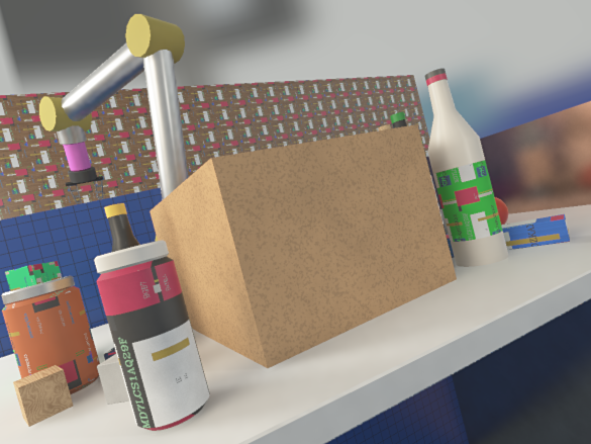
distance from camera to the jar near [152, 335]: 313 millimetres.
Euclidean distance the cube near [42, 394] to the bottle near [463, 181]: 597 millimetres.
the bottle near [463, 181] depth value: 577 millimetres.
sensor-to-point [505, 232] distance: 632 millimetres.
camera depth of point [204, 332]: 589 millimetres.
Euclidean the jar near [152, 335]–point [505, 232]: 560 millimetres.
